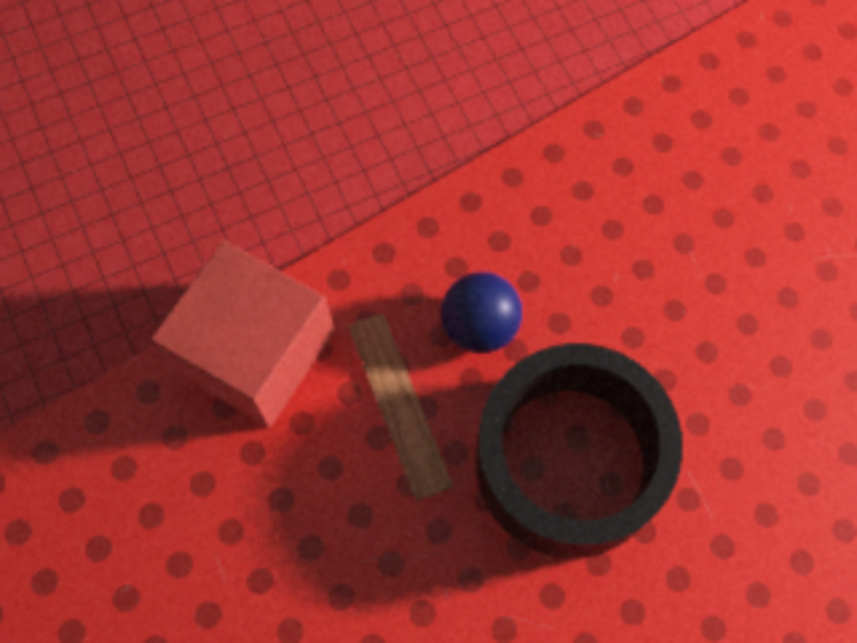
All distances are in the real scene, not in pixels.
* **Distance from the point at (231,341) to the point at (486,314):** 12.5 centimetres
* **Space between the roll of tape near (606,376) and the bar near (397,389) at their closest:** 1.3 centimetres
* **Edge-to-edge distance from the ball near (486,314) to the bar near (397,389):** 2.8 centimetres
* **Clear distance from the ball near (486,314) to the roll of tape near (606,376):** 1.7 centimetres
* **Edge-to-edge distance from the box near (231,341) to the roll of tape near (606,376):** 9.3 centimetres
